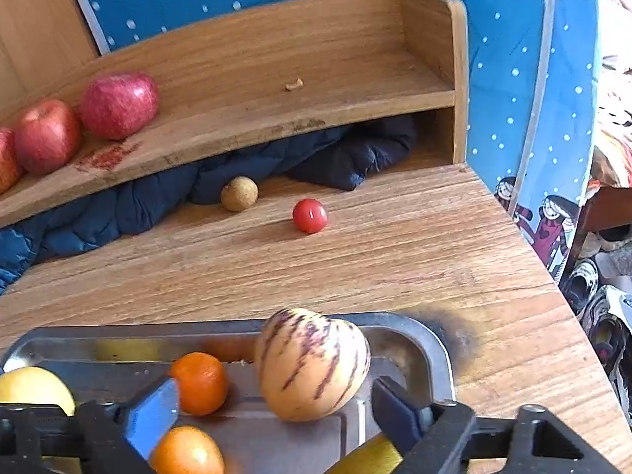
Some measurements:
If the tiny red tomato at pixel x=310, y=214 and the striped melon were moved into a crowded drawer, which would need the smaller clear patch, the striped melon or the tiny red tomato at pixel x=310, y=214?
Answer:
The tiny red tomato
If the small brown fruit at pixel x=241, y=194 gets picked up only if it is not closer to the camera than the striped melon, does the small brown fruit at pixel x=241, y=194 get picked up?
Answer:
Yes
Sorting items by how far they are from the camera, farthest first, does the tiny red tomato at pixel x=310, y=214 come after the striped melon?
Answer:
No
